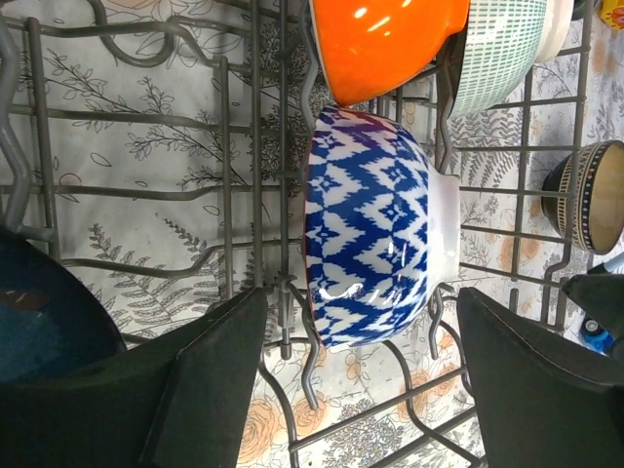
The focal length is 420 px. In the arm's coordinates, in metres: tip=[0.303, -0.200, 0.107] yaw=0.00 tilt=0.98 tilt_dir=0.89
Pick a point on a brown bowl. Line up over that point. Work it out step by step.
Brown bowl: at (599, 210)
Spot straight below the gripper: (353, 288)
Offset right in the picture ≈ 0.349 m
Offset up in the picture ≈ 0.001 m
Picture right, in the arm's axes = (cos(yaw), sin(yaw)) = (cos(0.00), sin(0.00)) = (1.000, 0.000)
Picture up, in the arm's axes = (-sin(yaw), cos(yaw)) = (0.000, 1.000)
Move = offset right * picture right + offset up * picture up = 0.349 * (1.000, 0.000) + 0.001 * (0.000, 1.000) = (0.349, 0.001) m
New position = tip + move = (0.303, -0.200) + (0.349, 0.001) = (0.652, -0.199) m
Distance to move = sqrt(0.349^2 + 0.001^2) = 0.349 m
Lined up to begin with (within 0.02 m)? 0.349 >= 0.02, so no
